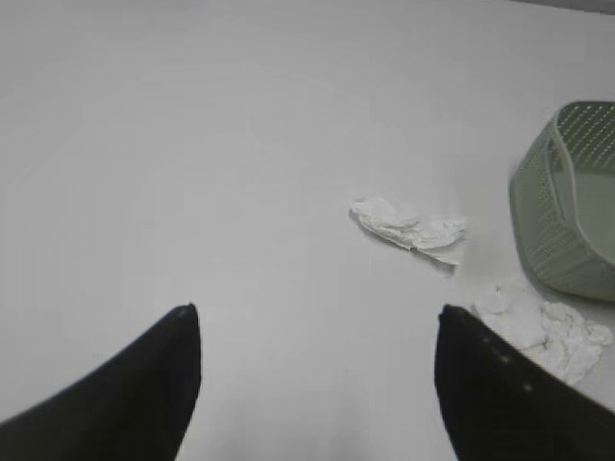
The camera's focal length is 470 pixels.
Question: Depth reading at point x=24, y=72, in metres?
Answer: 0.439

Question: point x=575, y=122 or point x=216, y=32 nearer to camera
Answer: point x=575, y=122

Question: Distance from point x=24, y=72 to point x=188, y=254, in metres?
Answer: 0.239

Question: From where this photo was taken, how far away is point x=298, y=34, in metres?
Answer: 0.522

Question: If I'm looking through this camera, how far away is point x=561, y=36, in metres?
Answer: 0.598

